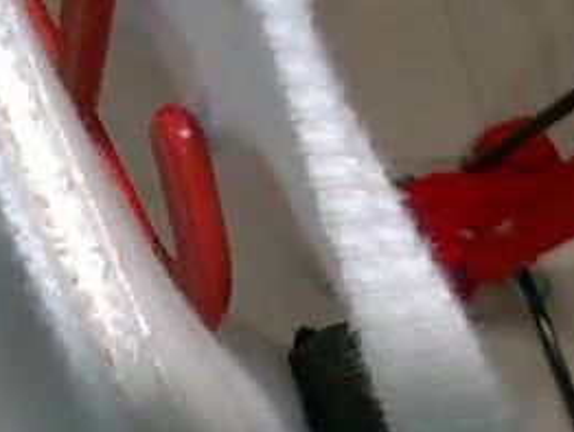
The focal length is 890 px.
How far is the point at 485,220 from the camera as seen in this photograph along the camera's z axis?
3.429 feet

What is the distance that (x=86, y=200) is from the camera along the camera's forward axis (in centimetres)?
6.2

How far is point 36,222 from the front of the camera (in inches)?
2.38

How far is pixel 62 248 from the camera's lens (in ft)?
0.197

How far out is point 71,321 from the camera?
60 millimetres

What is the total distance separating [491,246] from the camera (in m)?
0.969

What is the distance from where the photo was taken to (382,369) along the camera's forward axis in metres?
0.063
